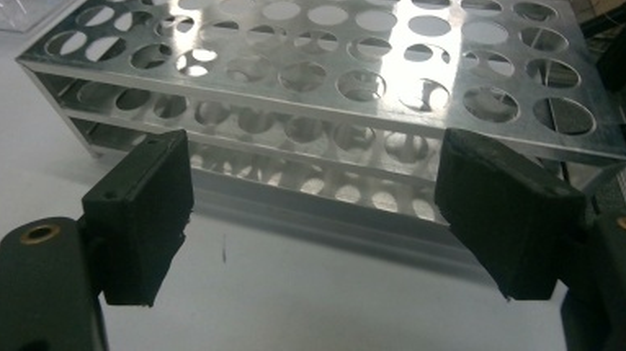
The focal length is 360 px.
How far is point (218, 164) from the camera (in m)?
0.191
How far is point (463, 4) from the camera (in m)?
0.176
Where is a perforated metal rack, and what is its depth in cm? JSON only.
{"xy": [314, 74], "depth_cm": 14.7}
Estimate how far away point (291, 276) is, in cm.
16.9
